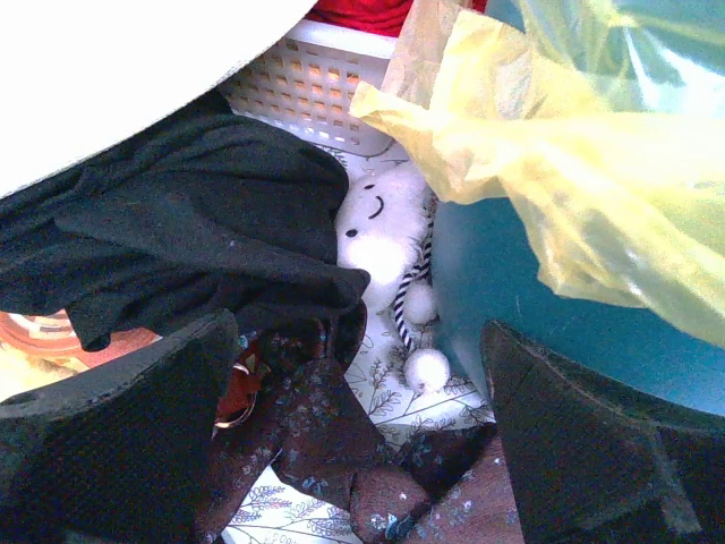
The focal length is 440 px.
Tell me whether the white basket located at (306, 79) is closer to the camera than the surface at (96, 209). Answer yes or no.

No.

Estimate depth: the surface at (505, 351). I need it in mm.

Looks like 127 millimeters.

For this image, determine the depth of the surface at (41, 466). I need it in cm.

6.2 centimeters, roughly.

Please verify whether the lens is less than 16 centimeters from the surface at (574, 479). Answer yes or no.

Yes.

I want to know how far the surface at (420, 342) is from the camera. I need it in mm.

The camera is 227 millimeters from the surface at (420, 342).

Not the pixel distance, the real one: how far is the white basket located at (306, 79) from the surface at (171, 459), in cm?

Straight line: 19.3 centimeters.

